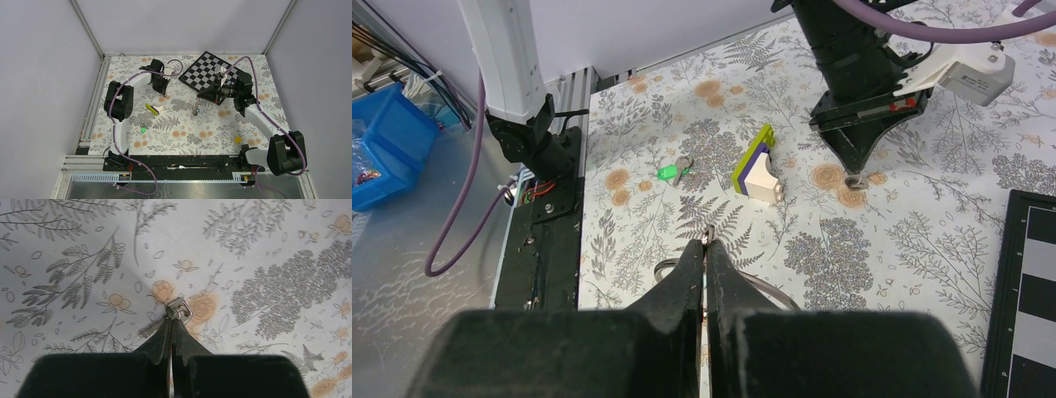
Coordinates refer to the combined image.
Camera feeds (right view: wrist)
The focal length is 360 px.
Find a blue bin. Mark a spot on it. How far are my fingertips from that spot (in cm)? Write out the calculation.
Where the fingertips would meet: pixel (705, 247), depth ≈ 14.9 cm
Blue bin: pixel (385, 145), depth ≈ 65.9 cm
Ahead = object depth - fingertip depth = 65.9 - 14.9 = 51.0 cm
Right of the fingertips ≈ -59.7 cm
Down from the fingertips ≈ -12.5 cm
Total distance = sqrt(ahead^2 + right^2 + down^2) = sqrt(51.0^2 + (-59.7)^2 + (-12.5)^2) = 79.5 cm
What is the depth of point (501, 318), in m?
0.034
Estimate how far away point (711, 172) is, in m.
0.496
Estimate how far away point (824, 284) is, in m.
0.363
